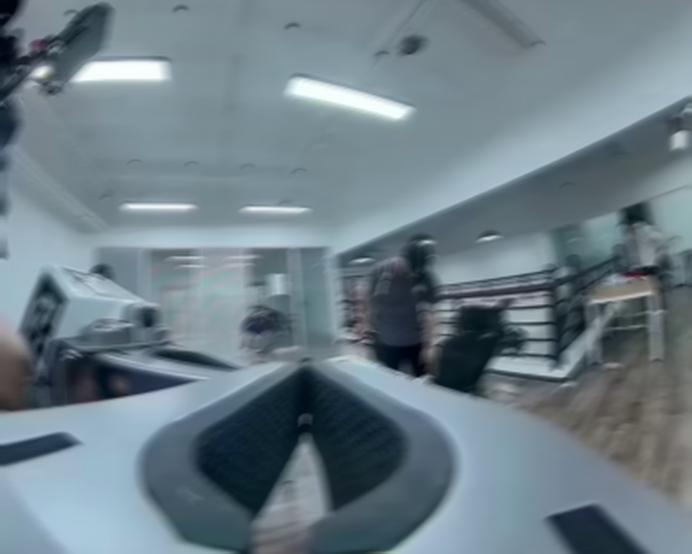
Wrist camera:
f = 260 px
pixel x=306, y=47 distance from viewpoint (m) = 2.1
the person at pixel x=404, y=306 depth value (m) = 2.0
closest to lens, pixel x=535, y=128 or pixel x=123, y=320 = pixel x=123, y=320
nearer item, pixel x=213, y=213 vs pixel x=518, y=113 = pixel x=518, y=113
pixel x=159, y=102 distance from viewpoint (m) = 2.3
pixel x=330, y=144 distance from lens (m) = 4.1
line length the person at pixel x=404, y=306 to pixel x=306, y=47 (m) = 2.7
